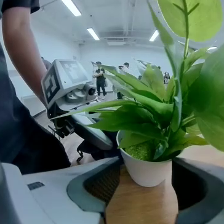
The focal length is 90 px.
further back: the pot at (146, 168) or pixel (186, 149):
pixel (186, 149)
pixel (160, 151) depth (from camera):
10.7 cm
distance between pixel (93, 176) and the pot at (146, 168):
7.8 cm
